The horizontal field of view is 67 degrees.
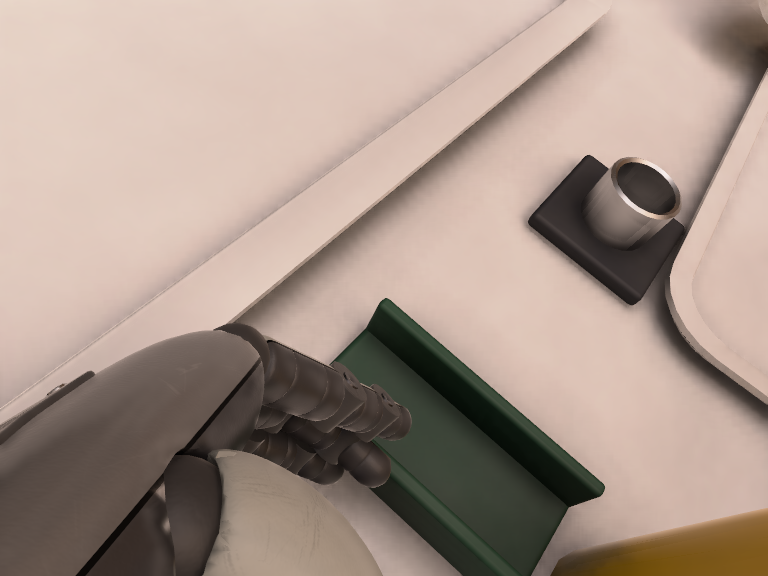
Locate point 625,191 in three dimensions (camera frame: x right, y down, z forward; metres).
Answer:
(0.132, -0.053, 0.320)

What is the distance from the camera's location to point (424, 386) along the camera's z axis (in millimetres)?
242

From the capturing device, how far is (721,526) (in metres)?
0.156

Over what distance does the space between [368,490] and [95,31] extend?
0.255 metres

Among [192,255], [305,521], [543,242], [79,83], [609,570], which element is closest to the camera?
[305,521]

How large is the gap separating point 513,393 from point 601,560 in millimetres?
78

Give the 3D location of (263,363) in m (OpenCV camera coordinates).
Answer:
(-0.025, 0.015, 0.119)

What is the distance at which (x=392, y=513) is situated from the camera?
219 mm

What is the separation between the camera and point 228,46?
0.308m

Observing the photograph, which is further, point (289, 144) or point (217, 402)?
point (289, 144)

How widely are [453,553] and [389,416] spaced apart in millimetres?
74

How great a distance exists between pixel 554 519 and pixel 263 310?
14.4 cm

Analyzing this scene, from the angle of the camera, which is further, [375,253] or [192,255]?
[375,253]

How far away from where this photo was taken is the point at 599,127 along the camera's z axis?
0.371m

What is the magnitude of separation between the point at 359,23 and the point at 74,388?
316 millimetres

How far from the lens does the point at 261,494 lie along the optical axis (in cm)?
7.4

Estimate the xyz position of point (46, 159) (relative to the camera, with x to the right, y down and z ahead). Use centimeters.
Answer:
(-14.2, -5.4, 24.6)

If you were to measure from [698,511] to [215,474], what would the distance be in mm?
248

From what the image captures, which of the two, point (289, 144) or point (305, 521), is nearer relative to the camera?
point (305, 521)

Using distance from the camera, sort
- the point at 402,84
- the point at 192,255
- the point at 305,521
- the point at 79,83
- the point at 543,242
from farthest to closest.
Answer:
the point at 402,84 > the point at 543,242 > the point at 79,83 > the point at 192,255 > the point at 305,521

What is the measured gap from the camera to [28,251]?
0.224 meters

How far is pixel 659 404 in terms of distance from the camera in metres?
0.276

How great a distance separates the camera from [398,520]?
218mm
